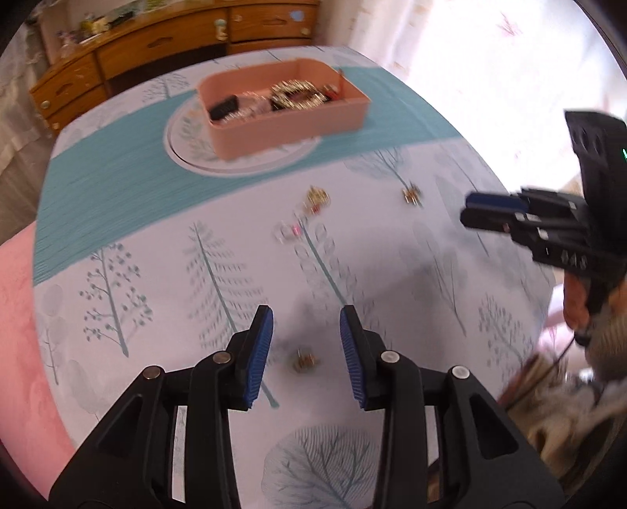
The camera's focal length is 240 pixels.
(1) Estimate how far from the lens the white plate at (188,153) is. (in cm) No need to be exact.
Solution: 23 cm
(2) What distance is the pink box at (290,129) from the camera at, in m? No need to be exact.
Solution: 0.23 m
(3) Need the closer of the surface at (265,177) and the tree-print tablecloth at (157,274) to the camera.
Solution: The tree-print tablecloth at (157,274)
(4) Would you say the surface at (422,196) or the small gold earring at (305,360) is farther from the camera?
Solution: The surface at (422,196)
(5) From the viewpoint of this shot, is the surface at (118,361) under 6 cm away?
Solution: No
